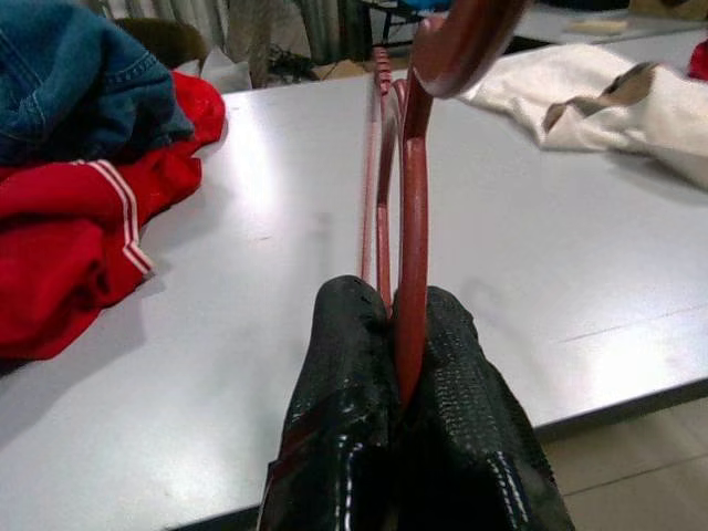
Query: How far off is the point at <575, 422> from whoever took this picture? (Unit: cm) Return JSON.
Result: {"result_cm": 20.3}
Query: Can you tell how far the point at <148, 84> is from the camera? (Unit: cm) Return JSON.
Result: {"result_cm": 36.8}
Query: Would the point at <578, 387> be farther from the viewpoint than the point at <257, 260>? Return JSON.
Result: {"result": false}
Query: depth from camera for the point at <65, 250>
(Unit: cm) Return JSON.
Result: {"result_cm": 25.7}
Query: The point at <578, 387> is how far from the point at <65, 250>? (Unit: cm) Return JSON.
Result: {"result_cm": 28.5}
